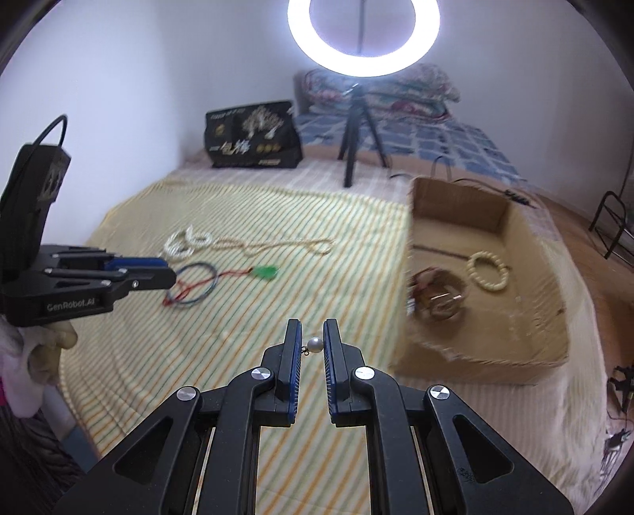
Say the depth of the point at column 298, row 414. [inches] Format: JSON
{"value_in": 6.5}
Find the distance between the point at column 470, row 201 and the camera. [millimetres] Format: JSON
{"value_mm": 292}
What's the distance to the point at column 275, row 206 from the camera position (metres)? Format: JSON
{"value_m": 0.381}
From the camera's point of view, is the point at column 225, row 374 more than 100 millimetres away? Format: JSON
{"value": true}
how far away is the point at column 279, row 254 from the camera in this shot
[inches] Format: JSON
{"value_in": 11.7}
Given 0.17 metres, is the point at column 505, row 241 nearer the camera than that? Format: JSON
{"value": false}
